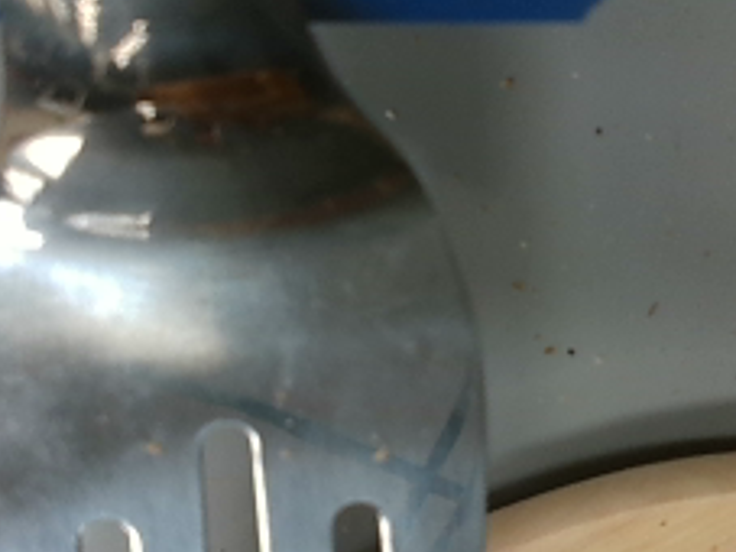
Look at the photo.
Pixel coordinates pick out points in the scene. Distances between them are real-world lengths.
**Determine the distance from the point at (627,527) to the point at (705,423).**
2.5 centimeters

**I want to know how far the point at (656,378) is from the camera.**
14.8 centimeters

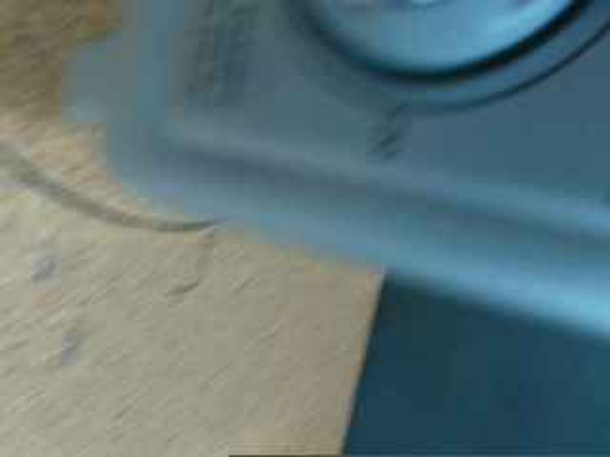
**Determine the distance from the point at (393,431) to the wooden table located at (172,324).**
26.5 centimeters

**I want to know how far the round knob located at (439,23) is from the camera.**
5.7 centimeters

